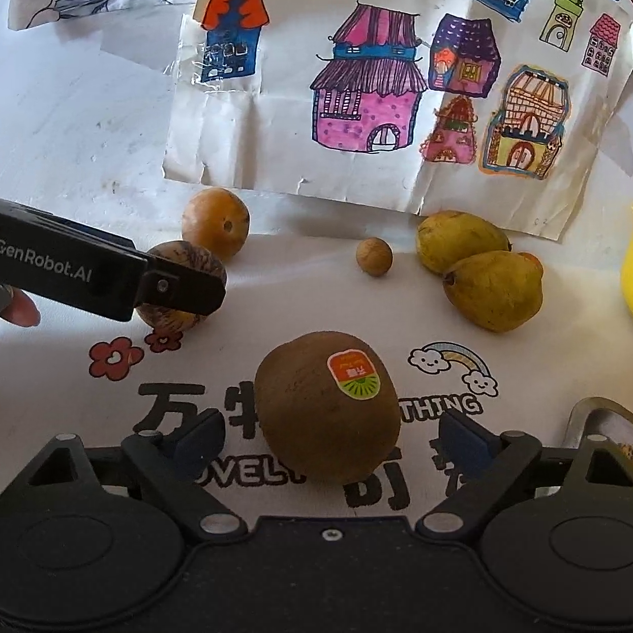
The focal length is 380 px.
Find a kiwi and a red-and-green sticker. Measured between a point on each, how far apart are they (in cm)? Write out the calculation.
Kiwi: at (326, 399), depth: about 13.3 cm
Red-and-green sticker: at (352, 367), depth: about 14.0 cm
Difference across the image: about 1.4 cm
Depth difference = 14.0 - 13.3 = 0.7 cm
Total distance = sqrt(difference across the image^2 + depth difference^2) = sqrt(1.4^2 + 0.7^2) = 1.6 cm
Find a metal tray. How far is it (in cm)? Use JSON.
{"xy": [600, 418], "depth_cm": 19.2}
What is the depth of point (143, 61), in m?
0.190
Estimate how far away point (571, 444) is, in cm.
16.9
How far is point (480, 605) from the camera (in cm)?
3.7
